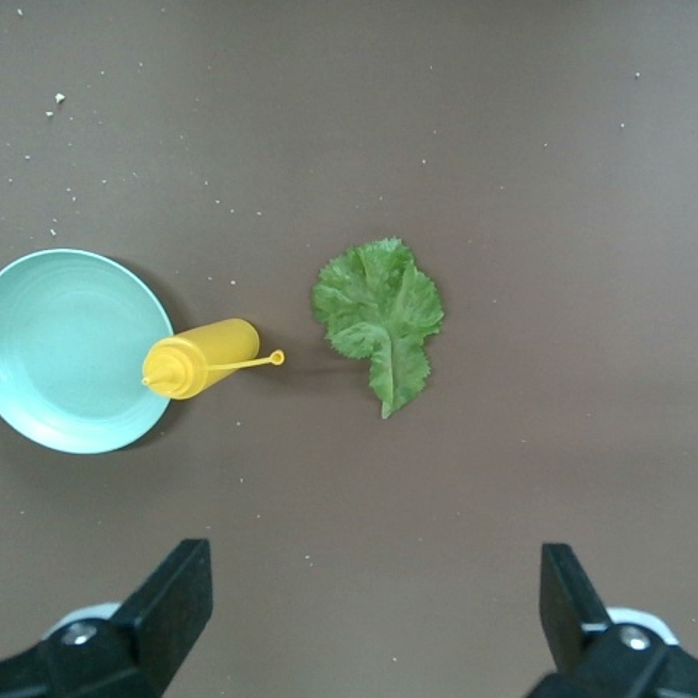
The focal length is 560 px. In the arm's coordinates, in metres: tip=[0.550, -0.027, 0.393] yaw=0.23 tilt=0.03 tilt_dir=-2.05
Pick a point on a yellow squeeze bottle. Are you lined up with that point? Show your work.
Yellow squeeze bottle: at (186, 362)
Where the gripper would land: (411, 358)
Gap right in the image ~ -0.159 m
Gap up in the image ~ 0.020 m
Image right, in the arm's axes = (cos(yaw), sin(yaw)) = (cos(0.23), sin(0.23)) = (0.974, 0.228)
Image up, in the arm's axes = (-sin(yaw), cos(yaw)) = (-0.228, 0.974)
Move = gap right * image right + gap up * image up = -0.159 * (0.974, 0.228) + 0.020 * (-0.228, 0.974) = (-0.159, -0.017) m
Target = tip + move = (0.550, -0.027) + (-0.159, -0.017) = (0.391, -0.044) m
Length of the move = sqrt((-0.159)**2 + (-0.017)**2) = 0.160 m
Lined up (within 0.02 m)? 0.160 >= 0.02, so no
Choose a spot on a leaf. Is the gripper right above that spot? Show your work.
Leaf: at (377, 304)
Where the gripper would land: (411, 358)
Gap right in the image ~ -0.032 m
Gap up in the image ~ 0.053 m
Image right, in the arm's axes = (cos(yaw), sin(yaw)) = (cos(0.23), sin(0.23)) = (0.974, 0.228)
Image up, in the arm's axes = (-sin(yaw), cos(yaw)) = (-0.228, 0.974)
Move = gap right * image right + gap up * image up = -0.032 * (0.974, 0.228) + 0.053 * (-0.228, 0.974) = (-0.043, 0.044) m
Target = tip + move = (0.550, -0.027) + (-0.043, 0.044) = (0.507, 0.017) m
Length of the move = sqrt((-0.043)**2 + 0.044**2) = 0.062 m
Lined up (within 0.02 m)? 0.062 >= 0.02, so no
